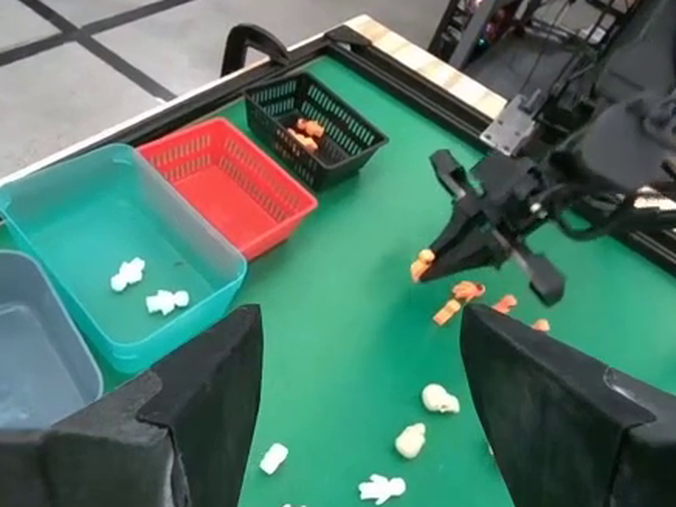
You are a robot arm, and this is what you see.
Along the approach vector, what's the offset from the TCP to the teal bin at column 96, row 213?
14.5 inches ahead.
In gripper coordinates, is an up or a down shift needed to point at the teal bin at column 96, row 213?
Move down.
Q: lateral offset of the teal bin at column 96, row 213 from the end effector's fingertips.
From here, 8.8 inches to the left.
